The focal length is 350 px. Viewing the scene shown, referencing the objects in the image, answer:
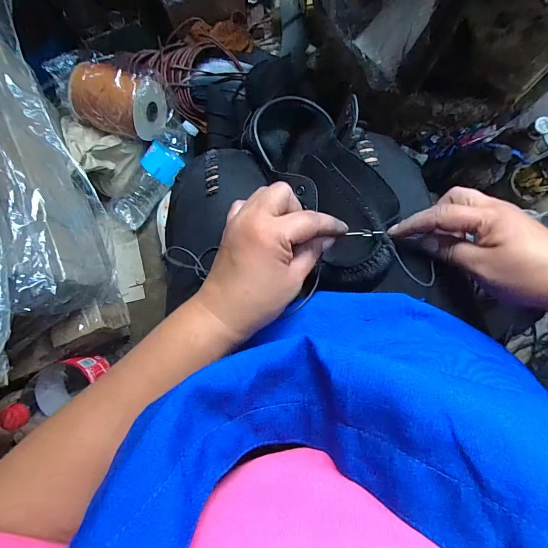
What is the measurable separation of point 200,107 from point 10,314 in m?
0.542

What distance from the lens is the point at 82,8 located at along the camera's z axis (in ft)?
2.276

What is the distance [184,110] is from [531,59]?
1.880ft

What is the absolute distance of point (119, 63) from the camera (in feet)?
2.196

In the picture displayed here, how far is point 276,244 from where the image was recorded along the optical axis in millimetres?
240

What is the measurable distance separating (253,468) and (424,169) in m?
0.696

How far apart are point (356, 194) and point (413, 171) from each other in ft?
0.251

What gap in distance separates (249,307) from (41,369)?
48.7cm

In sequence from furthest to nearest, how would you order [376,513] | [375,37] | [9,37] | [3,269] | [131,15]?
[131,15] → [9,37] → [375,37] → [3,269] → [376,513]

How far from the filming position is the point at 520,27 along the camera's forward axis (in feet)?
1.430

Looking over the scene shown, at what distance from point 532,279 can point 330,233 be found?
5.60 inches

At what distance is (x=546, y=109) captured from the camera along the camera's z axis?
0.629 metres

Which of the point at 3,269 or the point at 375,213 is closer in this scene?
the point at 375,213

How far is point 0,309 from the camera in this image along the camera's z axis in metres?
0.333

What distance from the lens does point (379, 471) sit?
0.143m

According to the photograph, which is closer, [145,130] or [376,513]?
[376,513]

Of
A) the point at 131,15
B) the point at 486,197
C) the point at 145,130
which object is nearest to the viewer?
the point at 486,197

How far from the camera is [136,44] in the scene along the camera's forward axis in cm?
70.7

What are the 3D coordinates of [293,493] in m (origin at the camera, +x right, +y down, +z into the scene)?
(0.009, 0.100, 0.157)

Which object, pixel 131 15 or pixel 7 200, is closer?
pixel 7 200

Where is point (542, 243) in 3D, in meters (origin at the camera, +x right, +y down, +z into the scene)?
(0.185, -0.021, 0.238)

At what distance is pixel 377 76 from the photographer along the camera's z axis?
0.434 m

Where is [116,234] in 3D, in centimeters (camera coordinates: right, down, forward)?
(-33.4, -8.5, 73.4)
